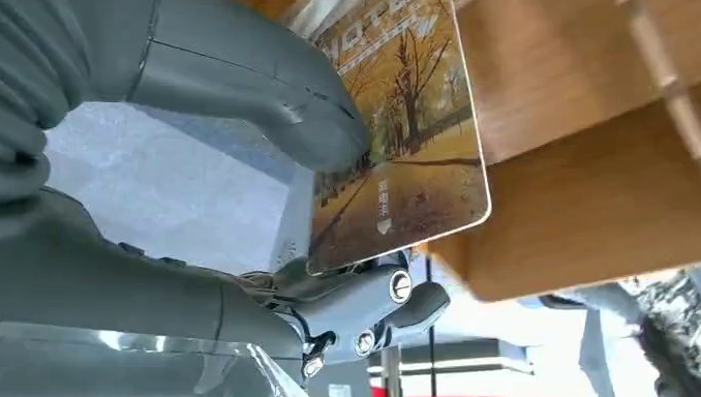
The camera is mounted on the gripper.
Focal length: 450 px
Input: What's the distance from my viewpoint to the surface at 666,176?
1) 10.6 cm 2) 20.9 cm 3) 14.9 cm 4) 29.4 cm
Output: 3)
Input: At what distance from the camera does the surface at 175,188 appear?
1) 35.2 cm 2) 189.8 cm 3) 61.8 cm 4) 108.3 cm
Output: 2)
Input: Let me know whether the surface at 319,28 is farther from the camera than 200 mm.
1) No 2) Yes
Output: 1)
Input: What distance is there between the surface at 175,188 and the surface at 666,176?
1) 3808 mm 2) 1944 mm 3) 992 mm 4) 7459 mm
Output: 2)
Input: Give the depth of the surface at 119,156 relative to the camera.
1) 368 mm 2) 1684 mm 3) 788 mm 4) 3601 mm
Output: 2)
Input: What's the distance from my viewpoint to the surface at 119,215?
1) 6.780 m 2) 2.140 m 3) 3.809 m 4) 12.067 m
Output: 2)
